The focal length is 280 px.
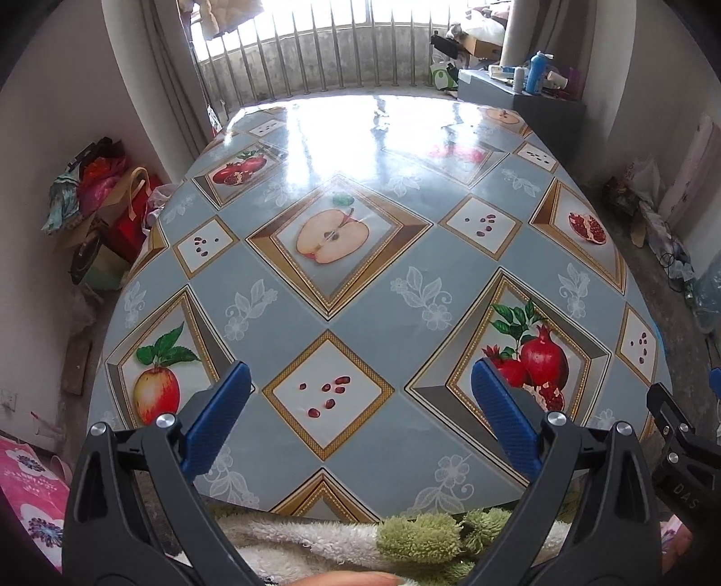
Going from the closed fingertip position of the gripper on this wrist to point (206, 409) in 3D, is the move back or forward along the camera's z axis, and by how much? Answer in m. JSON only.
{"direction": "back", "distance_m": 0.058}

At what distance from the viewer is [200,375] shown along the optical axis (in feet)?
0.610

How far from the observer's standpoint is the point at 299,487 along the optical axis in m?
0.139

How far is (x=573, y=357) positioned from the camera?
0.554 ft

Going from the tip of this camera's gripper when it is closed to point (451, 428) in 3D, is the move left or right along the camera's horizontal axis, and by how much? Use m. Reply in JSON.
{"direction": "right", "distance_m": 0.057}

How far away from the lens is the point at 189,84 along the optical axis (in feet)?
2.710

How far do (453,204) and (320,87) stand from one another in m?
2.354

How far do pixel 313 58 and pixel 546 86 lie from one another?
5.932 ft

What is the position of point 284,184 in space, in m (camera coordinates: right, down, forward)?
(-0.097, -0.126, 0.315)

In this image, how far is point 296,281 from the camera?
231 mm

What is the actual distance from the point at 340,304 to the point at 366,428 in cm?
9.7

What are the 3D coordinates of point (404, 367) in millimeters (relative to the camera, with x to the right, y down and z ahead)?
(29, 56, 184)

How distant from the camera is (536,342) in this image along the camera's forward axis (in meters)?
0.182

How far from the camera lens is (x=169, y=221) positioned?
0.298 m

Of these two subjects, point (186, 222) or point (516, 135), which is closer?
point (186, 222)

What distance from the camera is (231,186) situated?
327mm

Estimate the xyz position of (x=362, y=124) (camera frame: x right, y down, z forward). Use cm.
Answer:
(-0.1, -26.5, 39.8)

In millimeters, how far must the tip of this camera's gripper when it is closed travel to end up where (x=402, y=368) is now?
63

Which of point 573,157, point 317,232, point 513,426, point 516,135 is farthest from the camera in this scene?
point 573,157

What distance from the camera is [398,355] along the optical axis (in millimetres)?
189

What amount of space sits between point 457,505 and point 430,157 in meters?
0.366

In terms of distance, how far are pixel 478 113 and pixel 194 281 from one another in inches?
20.74

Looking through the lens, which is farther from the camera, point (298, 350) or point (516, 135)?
point (516, 135)

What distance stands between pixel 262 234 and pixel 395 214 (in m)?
0.137

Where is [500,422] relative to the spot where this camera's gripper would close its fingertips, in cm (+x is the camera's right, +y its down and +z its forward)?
(4.9, 1.4, -5.0)

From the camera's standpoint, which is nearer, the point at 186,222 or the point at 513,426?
the point at 513,426

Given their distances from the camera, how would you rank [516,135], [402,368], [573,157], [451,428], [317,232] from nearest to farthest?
[451,428]
[402,368]
[317,232]
[516,135]
[573,157]
